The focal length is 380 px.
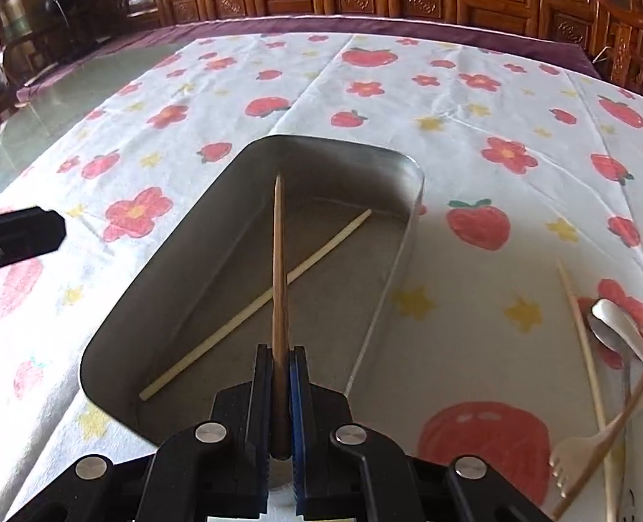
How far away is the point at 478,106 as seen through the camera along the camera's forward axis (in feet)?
1.26

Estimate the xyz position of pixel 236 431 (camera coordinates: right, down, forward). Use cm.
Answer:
(-1.9, 4.0, 8.2)

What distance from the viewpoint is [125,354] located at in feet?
0.59

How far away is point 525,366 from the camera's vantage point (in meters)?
0.19

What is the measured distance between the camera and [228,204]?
247mm

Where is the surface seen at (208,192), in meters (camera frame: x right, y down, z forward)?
(-0.068, -0.042, 0.224)

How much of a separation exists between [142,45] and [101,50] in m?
0.28

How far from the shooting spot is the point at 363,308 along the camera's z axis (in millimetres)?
227

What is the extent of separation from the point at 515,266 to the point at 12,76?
1.83 metres

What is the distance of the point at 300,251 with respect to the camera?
0.845 ft

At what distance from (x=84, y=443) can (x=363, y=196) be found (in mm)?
245

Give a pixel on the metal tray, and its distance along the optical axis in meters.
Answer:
(407,243), 0.197 meters

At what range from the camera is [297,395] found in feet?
0.32

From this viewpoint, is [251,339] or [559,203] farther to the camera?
[559,203]

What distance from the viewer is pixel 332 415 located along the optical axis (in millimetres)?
91

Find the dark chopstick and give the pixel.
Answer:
[279, 268]

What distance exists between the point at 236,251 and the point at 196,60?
0.48 metres

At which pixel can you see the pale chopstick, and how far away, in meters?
(258,305), 0.232 meters

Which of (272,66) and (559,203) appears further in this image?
(272,66)

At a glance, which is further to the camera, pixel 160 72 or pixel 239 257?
pixel 160 72
